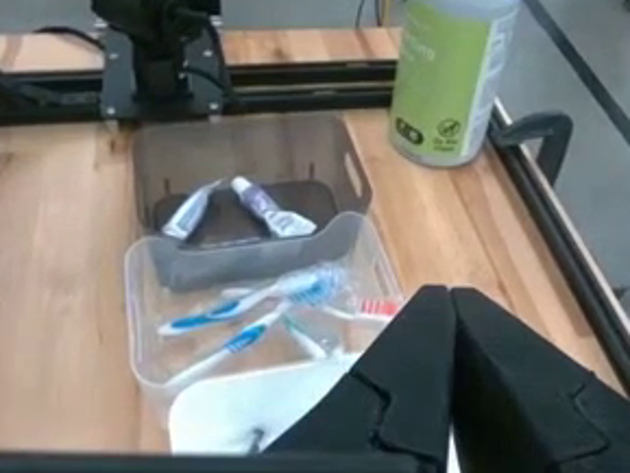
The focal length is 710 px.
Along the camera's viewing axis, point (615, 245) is 1.650 meters out.
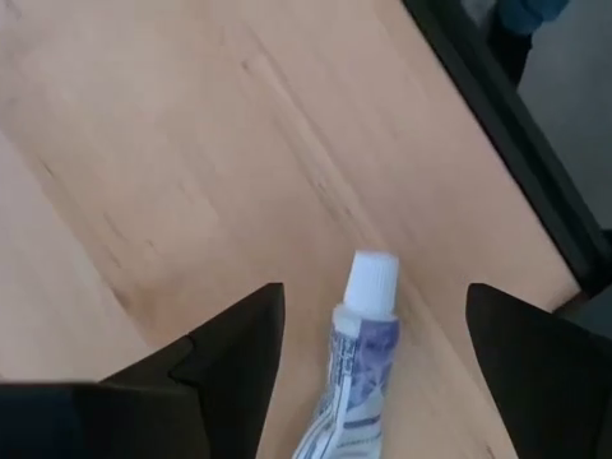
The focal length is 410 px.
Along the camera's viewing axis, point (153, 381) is 0.062 meters out.
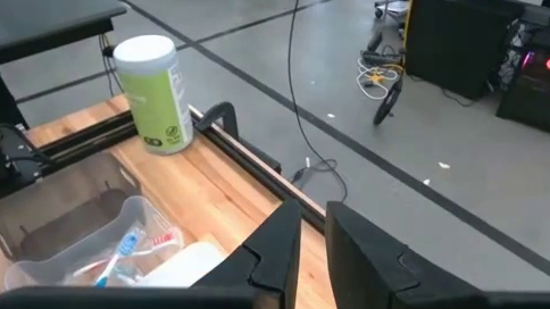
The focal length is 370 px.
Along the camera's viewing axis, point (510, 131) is 1.974 meters out.
